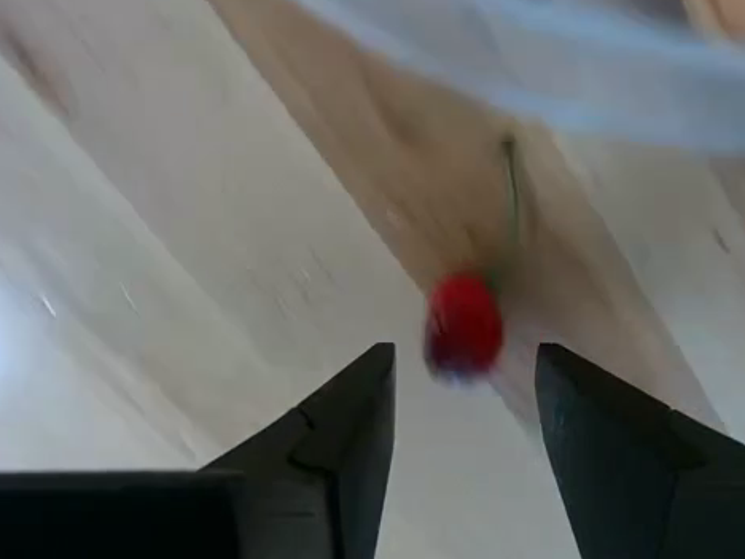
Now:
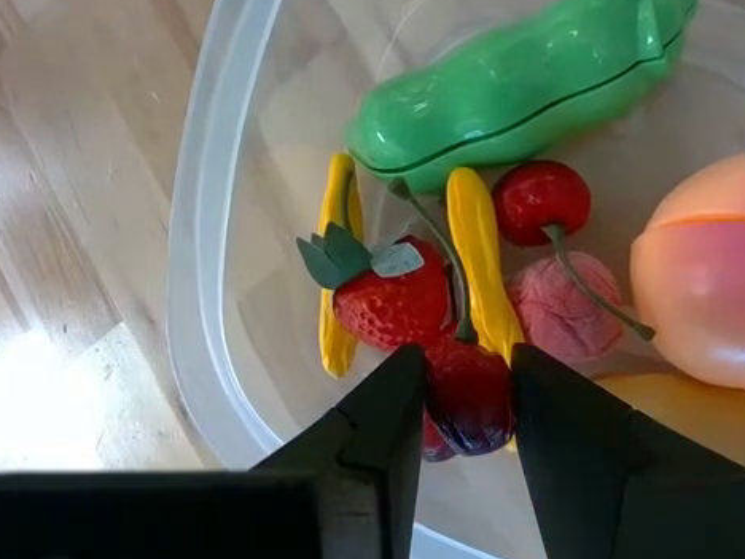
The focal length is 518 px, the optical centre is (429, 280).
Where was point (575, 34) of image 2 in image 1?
out of view
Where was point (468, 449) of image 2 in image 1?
moved
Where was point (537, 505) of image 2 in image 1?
on the gripper
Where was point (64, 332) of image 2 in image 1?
out of view
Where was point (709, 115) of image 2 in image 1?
out of view
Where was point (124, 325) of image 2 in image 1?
out of view
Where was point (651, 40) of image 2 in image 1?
out of view
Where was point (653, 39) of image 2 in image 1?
out of view
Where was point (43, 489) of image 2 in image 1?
on the gripper
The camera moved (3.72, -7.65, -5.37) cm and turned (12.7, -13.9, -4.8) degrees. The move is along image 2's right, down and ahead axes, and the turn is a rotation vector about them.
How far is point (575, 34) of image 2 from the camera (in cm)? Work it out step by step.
Same point in image 1: out of view, so can't triangulate
Estimated depth ≈ 11.0 cm
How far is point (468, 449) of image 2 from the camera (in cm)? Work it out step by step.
Same point in image 1: it moved, so can't triangulate
Estimated depth ≈ 9.7 cm
